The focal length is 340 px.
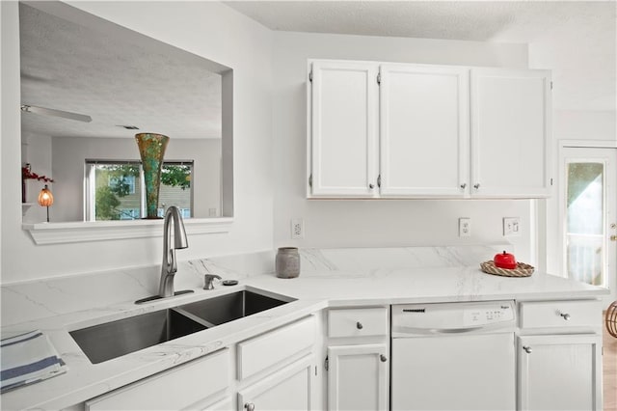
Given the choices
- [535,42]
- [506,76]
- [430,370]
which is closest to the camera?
[430,370]

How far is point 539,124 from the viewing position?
192 cm

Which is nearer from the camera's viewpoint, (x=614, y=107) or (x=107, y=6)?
(x=107, y=6)

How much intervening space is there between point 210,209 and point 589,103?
5.48m

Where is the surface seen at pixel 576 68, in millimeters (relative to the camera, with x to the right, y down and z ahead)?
(2146, -1094, 2693)

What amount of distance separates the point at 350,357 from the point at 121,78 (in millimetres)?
2949

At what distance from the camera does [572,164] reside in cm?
392

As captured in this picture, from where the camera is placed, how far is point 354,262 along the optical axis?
209 cm

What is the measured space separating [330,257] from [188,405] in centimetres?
122

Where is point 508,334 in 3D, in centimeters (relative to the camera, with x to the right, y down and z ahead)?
(92, 59, 154)

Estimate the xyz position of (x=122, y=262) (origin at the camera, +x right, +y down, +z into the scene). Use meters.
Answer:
(-0.78, 0.24, 1.42)

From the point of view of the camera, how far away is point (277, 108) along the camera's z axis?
6.73 ft

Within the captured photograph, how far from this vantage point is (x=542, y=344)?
155cm

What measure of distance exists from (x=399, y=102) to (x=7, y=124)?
1.68 m

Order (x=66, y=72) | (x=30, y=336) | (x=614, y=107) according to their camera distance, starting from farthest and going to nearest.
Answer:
(x=614, y=107) > (x=66, y=72) > (x=30, y=336)

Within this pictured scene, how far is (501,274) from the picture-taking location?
1869 millimetres

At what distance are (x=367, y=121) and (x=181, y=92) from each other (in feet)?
7.43

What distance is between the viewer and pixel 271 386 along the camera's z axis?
1213mm

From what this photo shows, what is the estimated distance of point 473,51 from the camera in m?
2.21

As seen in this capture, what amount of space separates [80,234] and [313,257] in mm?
1198

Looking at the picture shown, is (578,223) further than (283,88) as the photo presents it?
Yes

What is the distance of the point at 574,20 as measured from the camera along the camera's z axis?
197 centimetres

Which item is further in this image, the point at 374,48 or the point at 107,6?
the point at 374,48
